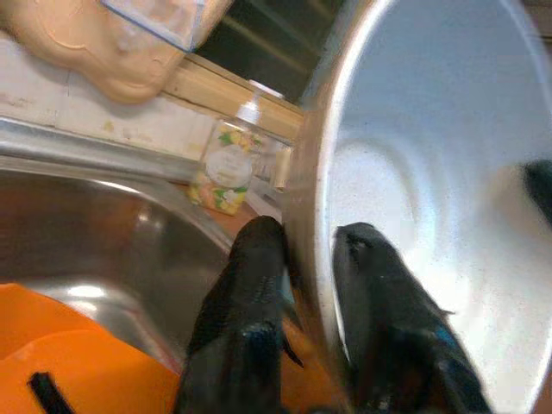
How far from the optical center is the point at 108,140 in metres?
0.458

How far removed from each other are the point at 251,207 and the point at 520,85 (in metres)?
0.438

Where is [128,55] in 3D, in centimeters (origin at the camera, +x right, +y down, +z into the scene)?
(-18.4, -18.7, 41.7)

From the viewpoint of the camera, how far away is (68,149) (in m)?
0.401

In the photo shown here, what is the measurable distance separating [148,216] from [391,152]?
32.5 centimetres

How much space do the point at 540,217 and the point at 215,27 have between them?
0.555 metres

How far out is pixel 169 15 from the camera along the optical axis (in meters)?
0.408

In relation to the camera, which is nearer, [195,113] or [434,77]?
[434,77]

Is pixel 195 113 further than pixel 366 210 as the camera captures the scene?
Yes

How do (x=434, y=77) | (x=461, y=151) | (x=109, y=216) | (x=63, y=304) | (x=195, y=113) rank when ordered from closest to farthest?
(x=434, y=77) → (x=461, y=151) → (x=63, y=304) → (x=109, y=216) → (x=195, y=113)

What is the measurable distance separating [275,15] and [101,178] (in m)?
0.466

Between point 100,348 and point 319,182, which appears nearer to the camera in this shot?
point 319,182

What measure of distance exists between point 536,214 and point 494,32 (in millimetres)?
90

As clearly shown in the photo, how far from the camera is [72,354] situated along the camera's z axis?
304mm

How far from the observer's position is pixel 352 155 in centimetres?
15.0

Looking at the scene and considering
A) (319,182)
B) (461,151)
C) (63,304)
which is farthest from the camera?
(63,304)

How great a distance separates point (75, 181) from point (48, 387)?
0.199m

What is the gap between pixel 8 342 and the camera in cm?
27.4

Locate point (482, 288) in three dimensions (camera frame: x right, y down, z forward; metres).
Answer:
(0.105, 0.041, 0.178)

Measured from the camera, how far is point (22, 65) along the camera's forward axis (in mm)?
368

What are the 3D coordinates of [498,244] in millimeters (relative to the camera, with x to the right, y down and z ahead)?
(114, 18, 179)

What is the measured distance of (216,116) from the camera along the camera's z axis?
0.578m

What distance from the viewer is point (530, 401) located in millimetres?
148
